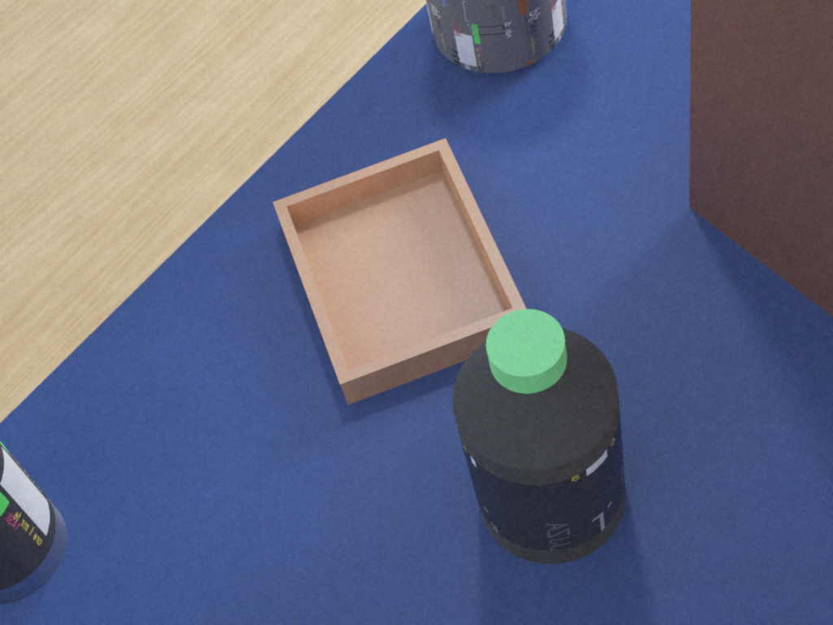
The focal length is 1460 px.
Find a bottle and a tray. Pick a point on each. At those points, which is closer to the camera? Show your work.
Bottle: pixel (542, 438), depth: about 56.8 cm
Tray: pixel (398, 268), depth: about 74.6 cm
Comparison: 56.8 < 74.6
Closer to the camera: bottle
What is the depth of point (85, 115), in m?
2.001
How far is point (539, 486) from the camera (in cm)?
58.4
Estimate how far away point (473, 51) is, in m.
0.792
